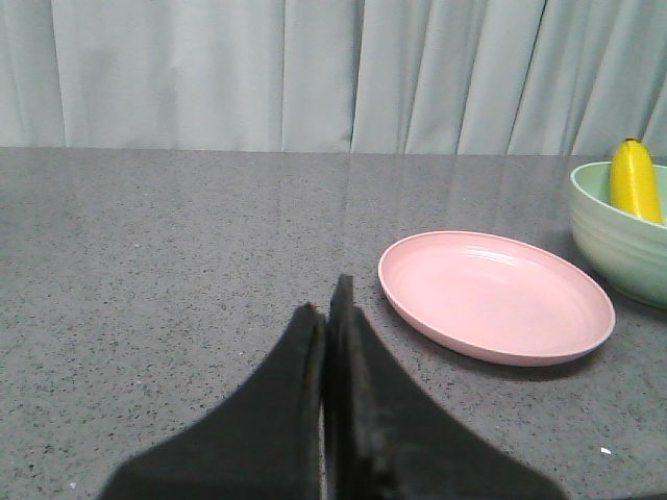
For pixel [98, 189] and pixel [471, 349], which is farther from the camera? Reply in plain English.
Of pixel [98, 189] and pixel [471, 349], the one sitting further away is pixel [98, 189].
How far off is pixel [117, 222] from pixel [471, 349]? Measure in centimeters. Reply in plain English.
Pixel [471, 349] and pixel [117, 222] are 39.8 cm apart.
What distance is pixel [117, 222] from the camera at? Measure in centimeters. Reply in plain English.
Looking through the camera, pixel [117, 222] is about 56.1 cm away.
